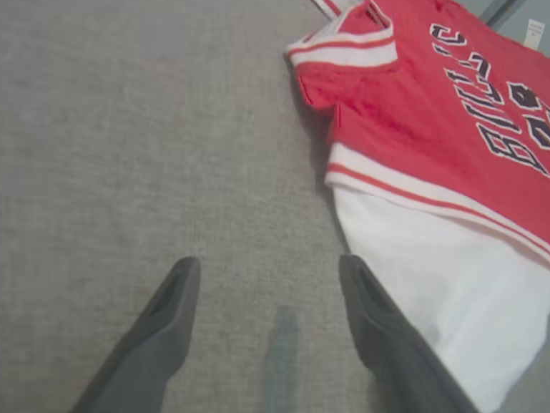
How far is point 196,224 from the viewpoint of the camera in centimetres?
12.4

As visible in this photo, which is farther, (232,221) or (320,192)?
(320,192)

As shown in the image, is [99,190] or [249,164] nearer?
[99,190]

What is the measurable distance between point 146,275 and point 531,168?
25.9cm

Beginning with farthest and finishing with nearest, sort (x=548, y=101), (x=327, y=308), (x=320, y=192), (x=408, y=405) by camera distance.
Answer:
1. (x=548, y=101)
2. (x=320, y=192)
3. (x=327, y=308)
4. (x=408, y=405)

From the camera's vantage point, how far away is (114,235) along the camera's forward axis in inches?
4.39

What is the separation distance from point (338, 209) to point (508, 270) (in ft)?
0.301

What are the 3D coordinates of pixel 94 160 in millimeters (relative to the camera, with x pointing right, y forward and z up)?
(-61, 120, 15)

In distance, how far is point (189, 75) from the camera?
0.155 m

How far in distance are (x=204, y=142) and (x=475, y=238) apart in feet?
0.438

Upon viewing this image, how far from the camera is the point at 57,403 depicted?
0.087 m

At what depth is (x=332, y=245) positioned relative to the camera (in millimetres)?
144

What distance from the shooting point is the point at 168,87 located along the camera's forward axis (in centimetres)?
14.8

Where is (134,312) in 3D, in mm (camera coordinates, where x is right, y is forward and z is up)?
(-43, 104, -32)

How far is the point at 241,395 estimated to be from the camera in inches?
4.21

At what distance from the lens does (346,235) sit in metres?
0.145

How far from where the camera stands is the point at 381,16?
0.706ft

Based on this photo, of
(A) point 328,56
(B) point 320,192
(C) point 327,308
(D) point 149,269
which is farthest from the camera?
(A) point 328,56

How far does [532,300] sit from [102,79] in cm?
21.1

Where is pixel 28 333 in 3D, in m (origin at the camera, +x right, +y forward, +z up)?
(-0.067, 0.091, -0.034)

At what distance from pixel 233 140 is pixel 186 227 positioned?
4.5 centimetres

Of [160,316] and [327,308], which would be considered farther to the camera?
[327,308]

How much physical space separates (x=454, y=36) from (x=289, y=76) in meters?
0.203
